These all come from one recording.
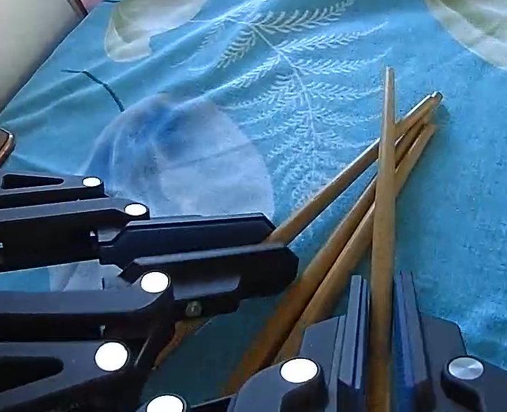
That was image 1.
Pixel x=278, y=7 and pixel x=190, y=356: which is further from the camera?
Pixel x=278, y=7
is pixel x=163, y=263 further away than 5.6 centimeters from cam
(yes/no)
Yes
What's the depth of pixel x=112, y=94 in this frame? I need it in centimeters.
~28.3 centimeters
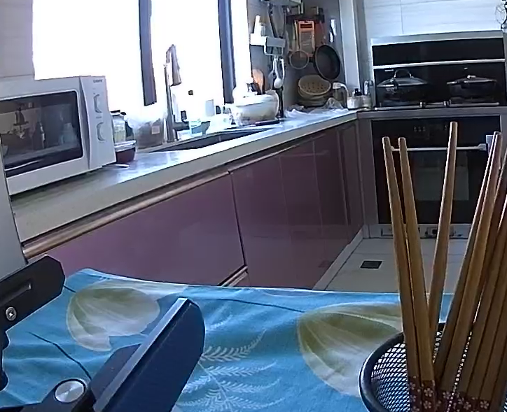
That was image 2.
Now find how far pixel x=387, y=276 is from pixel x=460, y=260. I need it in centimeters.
~40.4 centimeters
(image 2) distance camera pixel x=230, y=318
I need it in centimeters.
~42.6 centimeters
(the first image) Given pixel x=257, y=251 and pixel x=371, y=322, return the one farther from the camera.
Pixel x=257, y=251
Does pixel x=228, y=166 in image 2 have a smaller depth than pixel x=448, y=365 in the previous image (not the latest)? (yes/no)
No
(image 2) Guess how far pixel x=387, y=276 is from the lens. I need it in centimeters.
~204.6 centimeters
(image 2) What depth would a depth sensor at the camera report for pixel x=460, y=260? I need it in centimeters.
~203.8 centimeters
